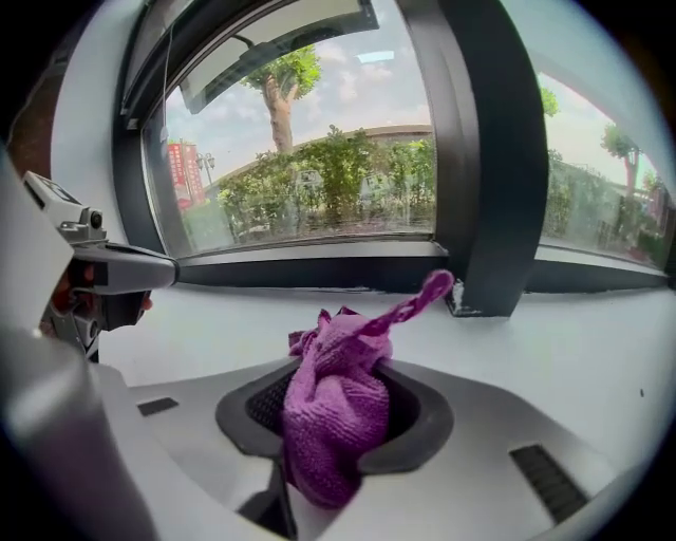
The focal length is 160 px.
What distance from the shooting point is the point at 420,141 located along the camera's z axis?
173 mm

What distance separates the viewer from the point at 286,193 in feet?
0.87

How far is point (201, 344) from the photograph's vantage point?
0.15m

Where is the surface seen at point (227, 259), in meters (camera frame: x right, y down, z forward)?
(-0.214, -0.028, 0.272)

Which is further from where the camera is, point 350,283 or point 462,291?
point 350,283

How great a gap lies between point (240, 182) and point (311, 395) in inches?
14.98

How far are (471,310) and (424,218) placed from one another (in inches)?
6.01

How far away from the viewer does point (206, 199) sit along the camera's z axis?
0.32m

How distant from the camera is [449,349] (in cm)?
11.5

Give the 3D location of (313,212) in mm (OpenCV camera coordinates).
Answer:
(-44, -109, 270)

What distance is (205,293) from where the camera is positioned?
10.77 inches

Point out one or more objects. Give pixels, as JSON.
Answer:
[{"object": "dark upright post", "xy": [482, 159]}, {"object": "purple cloth", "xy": [333, 407]}]

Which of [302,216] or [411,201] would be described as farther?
[302,216]

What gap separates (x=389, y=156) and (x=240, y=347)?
0.32 meters

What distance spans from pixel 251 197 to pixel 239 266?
0.15 metres

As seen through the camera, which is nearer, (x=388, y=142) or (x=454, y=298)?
(x=454, y=298)

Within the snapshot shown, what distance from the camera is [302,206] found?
0.886 ft

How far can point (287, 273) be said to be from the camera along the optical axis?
226 millimetres
